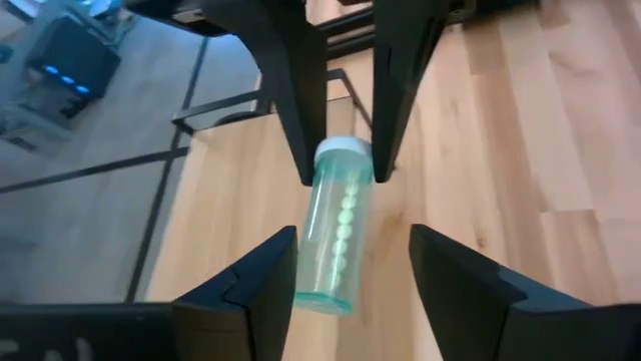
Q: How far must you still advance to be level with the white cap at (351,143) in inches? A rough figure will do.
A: 1 in from the fingertips.
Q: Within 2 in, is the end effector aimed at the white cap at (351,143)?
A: Yes
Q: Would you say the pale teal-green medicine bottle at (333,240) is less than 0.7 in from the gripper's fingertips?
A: Yes
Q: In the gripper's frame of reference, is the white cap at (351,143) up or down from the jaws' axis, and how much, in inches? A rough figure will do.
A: Move 1 in up.
